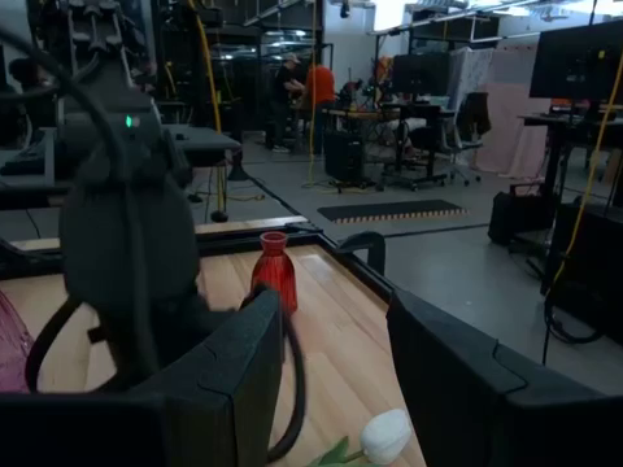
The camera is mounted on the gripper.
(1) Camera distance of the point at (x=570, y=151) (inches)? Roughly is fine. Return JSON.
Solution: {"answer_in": 114}
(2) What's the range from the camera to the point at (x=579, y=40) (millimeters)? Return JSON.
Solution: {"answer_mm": 2427}
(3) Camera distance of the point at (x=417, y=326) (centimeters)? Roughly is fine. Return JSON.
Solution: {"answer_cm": 9}
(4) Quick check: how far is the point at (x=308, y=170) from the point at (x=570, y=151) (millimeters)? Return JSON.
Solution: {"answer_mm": 3008}
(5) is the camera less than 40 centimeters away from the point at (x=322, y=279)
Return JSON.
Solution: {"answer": false}
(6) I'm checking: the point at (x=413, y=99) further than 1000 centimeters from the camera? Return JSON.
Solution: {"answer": false}
